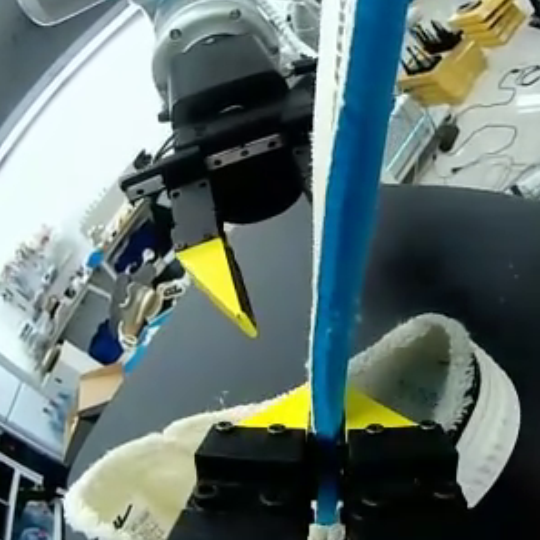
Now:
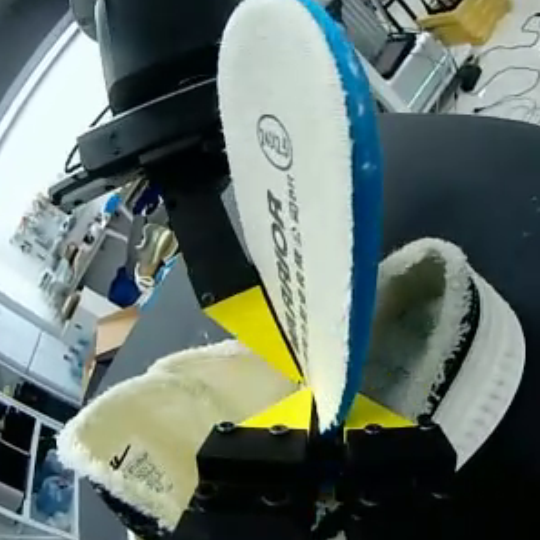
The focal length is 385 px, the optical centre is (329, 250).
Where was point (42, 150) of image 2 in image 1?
[24, 200]
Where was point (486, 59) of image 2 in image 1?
[464, 118]
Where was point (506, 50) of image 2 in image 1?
[483, 108]
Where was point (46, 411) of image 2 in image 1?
[25, 463]
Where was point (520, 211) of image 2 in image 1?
[497, 279]
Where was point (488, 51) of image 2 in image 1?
[465, 110]
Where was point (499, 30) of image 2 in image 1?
[476, 88]
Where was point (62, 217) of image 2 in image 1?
[44, 268]
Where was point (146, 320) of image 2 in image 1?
[134, 378]
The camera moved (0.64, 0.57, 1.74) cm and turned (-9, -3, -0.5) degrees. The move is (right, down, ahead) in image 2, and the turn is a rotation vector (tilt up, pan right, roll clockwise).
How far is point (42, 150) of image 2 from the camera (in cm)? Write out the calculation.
In image 1: (24, 200)
Lens distortion: too large to triangulate
Estimated depth ~ 353.7 cm
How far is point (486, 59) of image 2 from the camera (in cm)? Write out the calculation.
In image 1: (464, 118)
Lens distortion: too large to triangulate
Estimated depth ~ 165.1 cm
